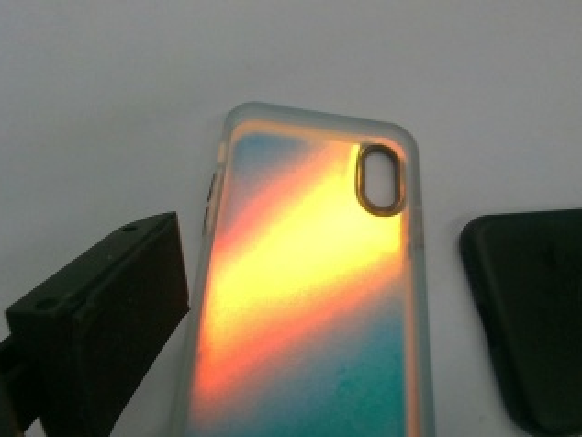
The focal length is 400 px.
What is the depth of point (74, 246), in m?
0.12
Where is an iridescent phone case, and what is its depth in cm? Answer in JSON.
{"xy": [309, 283], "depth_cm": 13.6}
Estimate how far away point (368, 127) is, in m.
0.17
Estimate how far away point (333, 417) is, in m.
0.12
